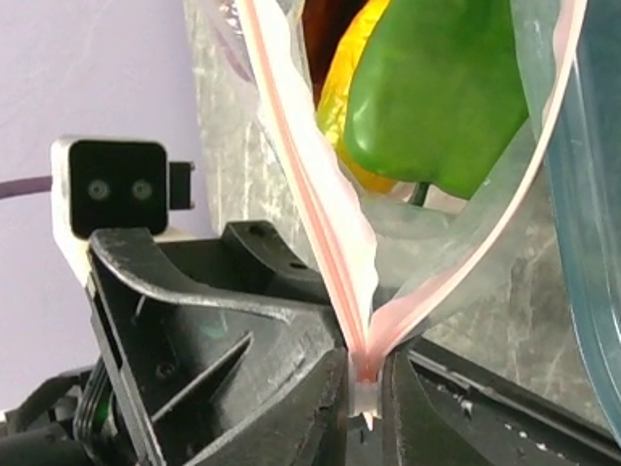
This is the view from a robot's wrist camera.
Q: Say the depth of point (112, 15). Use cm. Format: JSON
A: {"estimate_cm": 72}
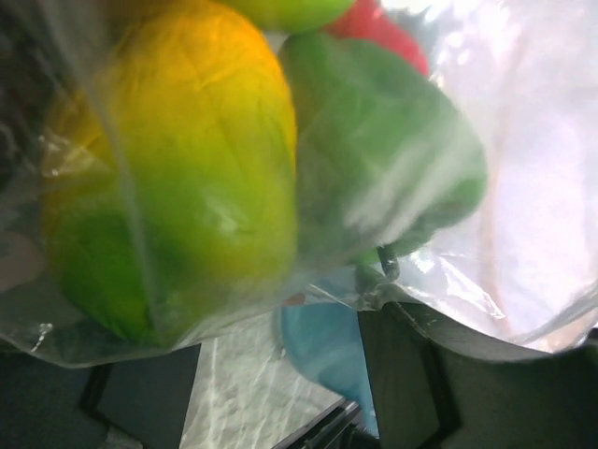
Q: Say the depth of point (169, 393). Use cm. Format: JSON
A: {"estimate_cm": 10}
